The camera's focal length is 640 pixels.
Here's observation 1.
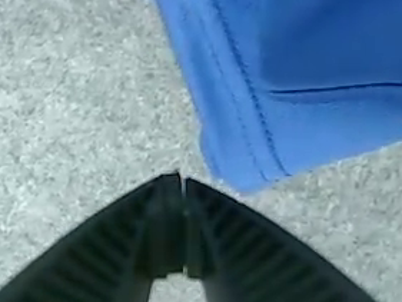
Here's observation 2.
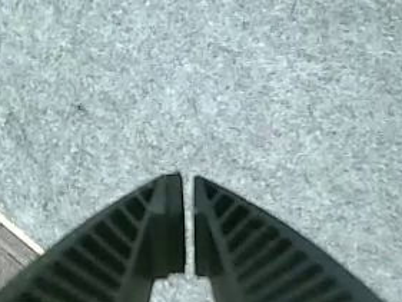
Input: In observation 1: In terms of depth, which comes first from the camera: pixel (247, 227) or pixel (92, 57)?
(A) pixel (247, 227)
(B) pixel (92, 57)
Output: A
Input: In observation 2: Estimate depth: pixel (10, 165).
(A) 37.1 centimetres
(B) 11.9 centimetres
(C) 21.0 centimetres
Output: A
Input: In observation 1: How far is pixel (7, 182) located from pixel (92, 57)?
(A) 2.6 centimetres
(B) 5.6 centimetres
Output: B
